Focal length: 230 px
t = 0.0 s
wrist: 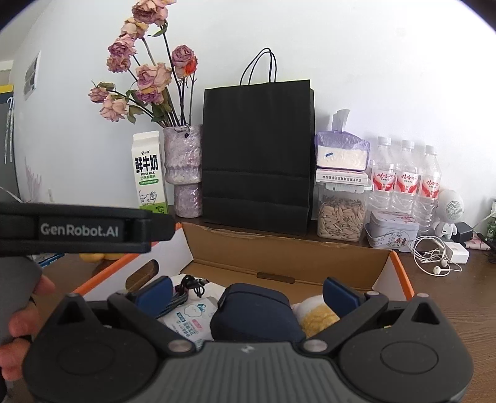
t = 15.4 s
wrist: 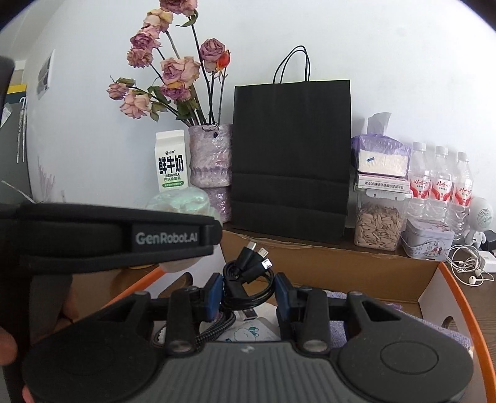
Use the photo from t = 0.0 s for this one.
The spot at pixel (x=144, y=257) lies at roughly 288 millimetres from the camera.
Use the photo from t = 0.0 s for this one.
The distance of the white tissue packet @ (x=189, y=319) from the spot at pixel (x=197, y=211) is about 420 millimetres.
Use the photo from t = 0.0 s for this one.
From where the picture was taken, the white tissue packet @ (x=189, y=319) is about 203 millimetres away.
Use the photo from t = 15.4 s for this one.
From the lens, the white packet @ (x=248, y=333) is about 184 millimetres away.
